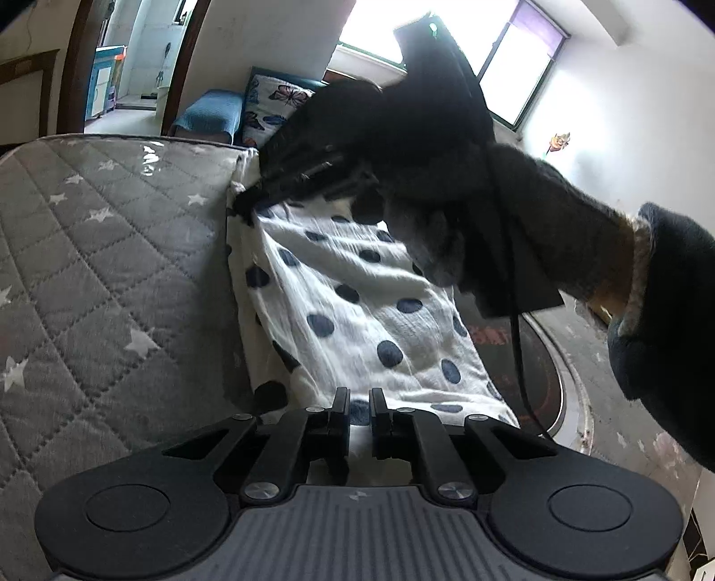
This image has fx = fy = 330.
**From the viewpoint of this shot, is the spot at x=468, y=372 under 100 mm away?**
nope

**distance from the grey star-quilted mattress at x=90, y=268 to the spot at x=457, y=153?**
253 mm

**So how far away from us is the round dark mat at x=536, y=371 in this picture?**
311 mm

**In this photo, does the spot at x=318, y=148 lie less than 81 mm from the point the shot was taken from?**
nope

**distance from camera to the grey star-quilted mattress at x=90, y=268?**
182 mm

